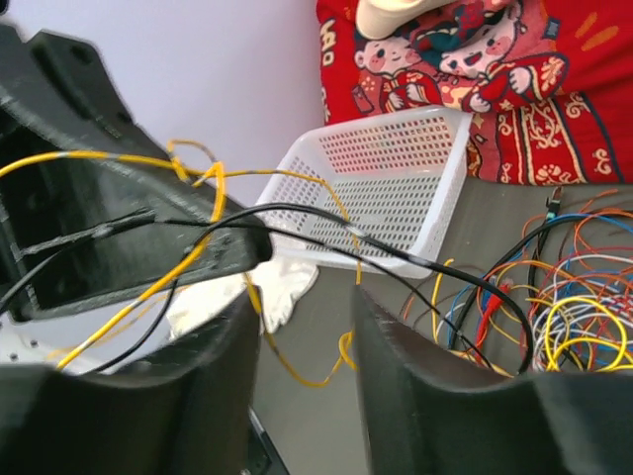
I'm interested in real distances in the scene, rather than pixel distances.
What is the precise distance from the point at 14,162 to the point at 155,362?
0.098 m

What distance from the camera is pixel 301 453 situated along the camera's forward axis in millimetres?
489

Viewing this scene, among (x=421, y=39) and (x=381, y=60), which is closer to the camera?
(x=421, y=39)

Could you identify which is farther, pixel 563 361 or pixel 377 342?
pixel 563 361

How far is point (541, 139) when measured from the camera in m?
0.462

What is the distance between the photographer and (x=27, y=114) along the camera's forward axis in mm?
115

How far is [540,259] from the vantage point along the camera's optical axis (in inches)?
17.59

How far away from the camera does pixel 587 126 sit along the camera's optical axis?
1.365ft

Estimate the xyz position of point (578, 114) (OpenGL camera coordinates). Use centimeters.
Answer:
(28.5, 13.7, -41.7)

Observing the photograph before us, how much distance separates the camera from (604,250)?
0.411 meters

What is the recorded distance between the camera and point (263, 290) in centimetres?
67.9

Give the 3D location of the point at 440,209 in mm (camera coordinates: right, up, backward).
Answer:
(142, 36, -441)

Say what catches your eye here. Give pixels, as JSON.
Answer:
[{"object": "black wire", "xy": [298, 207]}]

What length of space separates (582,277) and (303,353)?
370mm

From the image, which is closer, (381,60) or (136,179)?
(136,179)

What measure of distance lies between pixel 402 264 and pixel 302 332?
241 millimetres

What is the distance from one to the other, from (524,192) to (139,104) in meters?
0.602

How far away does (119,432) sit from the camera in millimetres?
43
